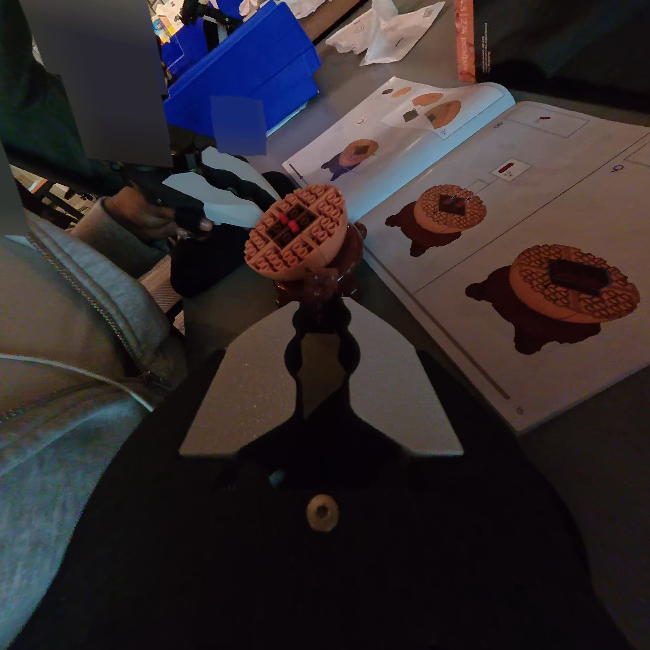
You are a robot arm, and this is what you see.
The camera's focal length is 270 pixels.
closest between the surface at [74, 481] and the surface at [602, 432]:
the surface at [602, 432]
camera range gap the surface at [265, 74] over the surface at [647, 291]:
10.2 inches
depth to the surface at [24, 425]:
5.3 inches
the surface at [24, 425] ↔ the surface at [265, 74] distance:
18.9 inches
